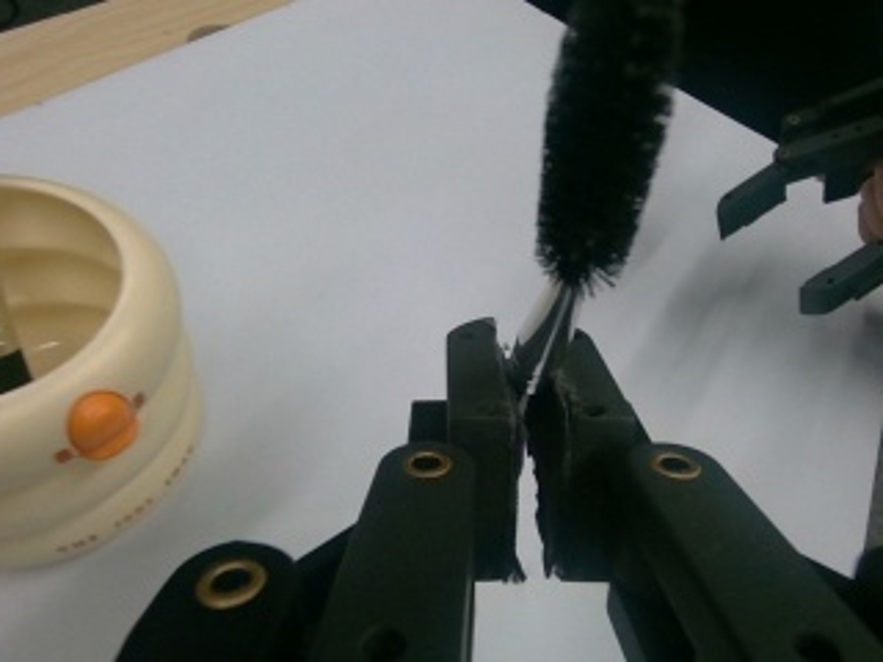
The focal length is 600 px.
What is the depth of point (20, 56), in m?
0.382
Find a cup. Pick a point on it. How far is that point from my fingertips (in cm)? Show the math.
Where the fingertips would meet: pixel (512, 371), depth ≈ 11.4 cm
Cup: pixel (23, 473), depth ≈ 15.3 cm
Ahead = object depth - fingertip depth = 15.3 - 11.4 = 3.9 cm
Right of the fingertips ≈ -12.2 cm
Down from the fingertips ≈ 2.9 cm
Straight-line distance = sqrt(ahead^2 + right^2 + down^2) = sqrt(3.9^2 + (-12.2)^2 + 2.9^2) = 13.1 cm
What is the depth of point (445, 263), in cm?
34.2
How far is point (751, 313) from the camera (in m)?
0.383
